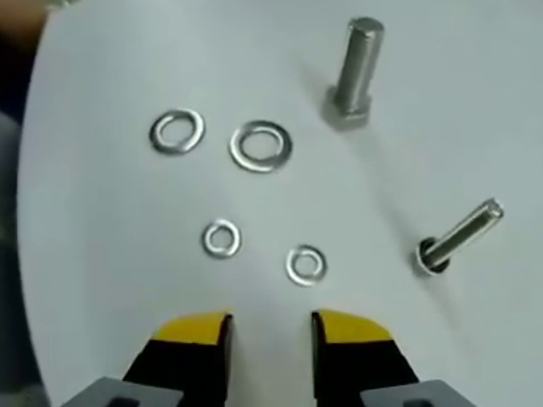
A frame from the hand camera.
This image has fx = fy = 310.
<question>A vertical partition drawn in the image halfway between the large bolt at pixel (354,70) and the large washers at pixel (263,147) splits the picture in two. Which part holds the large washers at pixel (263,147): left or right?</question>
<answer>left</answer>
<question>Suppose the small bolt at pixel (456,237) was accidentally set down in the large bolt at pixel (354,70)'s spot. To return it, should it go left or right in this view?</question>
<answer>right</answer>
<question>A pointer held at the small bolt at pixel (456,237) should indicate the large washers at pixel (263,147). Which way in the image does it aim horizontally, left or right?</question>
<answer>left</answer>
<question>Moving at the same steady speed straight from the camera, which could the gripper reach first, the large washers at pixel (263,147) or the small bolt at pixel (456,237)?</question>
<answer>the small bolt</answer>
